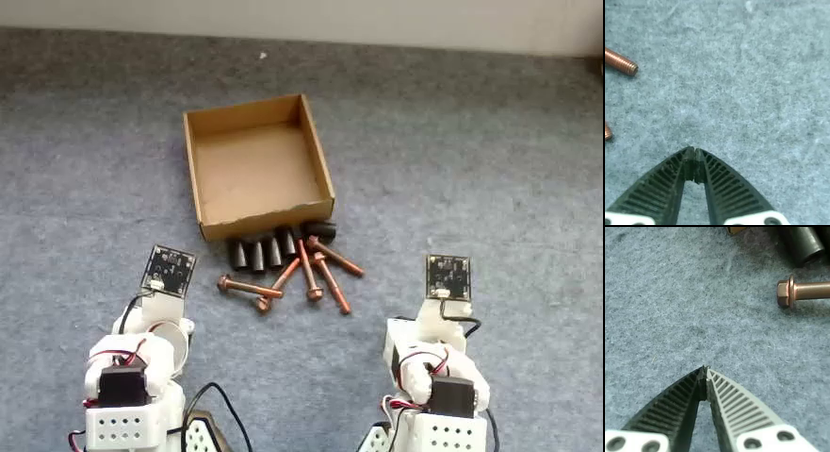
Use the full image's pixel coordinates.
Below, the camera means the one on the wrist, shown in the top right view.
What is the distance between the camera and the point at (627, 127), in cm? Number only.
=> 13.8
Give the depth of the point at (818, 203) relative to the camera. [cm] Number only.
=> 13.5
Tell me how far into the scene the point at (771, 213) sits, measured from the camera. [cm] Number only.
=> 7.6
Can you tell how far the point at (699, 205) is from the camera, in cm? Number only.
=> 13.1
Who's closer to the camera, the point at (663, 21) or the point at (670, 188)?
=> point at (670, 188)
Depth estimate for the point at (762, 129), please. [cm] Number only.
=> 14.1
